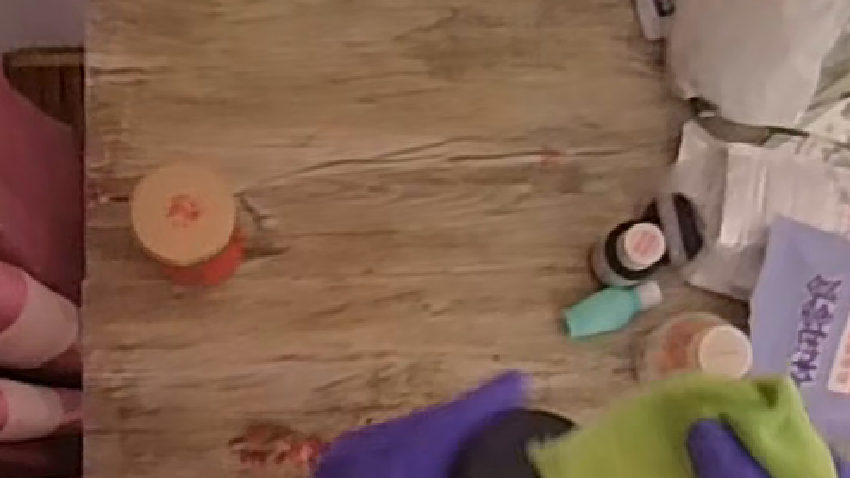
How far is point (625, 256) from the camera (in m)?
0.78
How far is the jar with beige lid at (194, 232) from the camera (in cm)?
77.1
